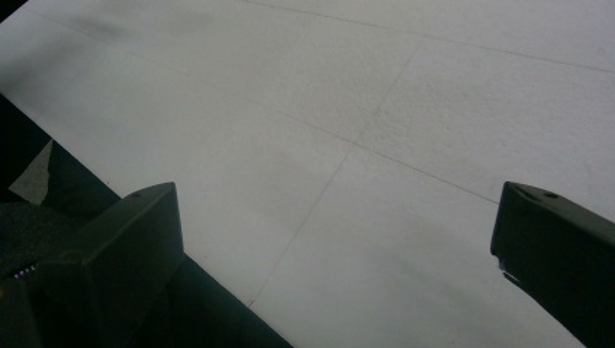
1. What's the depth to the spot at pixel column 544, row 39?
7.2 in
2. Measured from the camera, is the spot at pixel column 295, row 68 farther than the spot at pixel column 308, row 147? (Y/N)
Y
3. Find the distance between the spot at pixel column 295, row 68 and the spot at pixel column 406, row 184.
4.8 in
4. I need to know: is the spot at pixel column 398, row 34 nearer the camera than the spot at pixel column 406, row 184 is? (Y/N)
N
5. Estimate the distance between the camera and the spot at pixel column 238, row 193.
7.9 in
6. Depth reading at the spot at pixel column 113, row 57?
12.6 in
